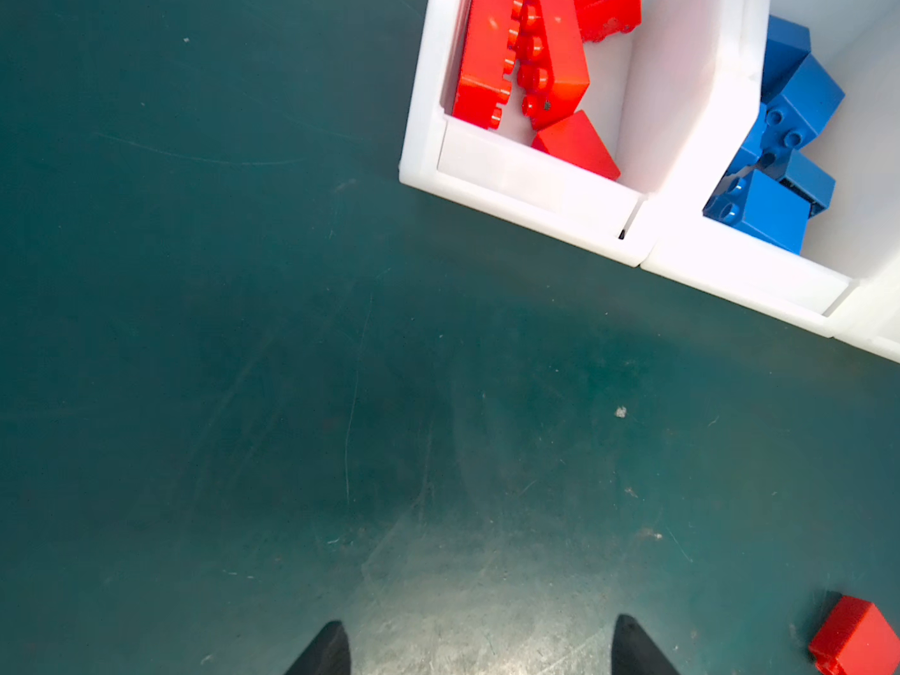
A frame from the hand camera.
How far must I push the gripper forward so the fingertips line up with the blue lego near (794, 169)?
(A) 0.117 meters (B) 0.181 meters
B
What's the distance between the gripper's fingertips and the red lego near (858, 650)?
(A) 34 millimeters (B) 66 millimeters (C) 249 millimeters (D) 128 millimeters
C
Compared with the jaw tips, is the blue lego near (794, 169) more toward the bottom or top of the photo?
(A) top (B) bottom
A
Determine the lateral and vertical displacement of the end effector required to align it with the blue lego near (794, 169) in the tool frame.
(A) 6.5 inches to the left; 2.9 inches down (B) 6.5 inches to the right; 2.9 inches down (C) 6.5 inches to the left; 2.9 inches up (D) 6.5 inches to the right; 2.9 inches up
D
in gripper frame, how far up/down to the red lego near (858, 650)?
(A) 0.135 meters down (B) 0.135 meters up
A
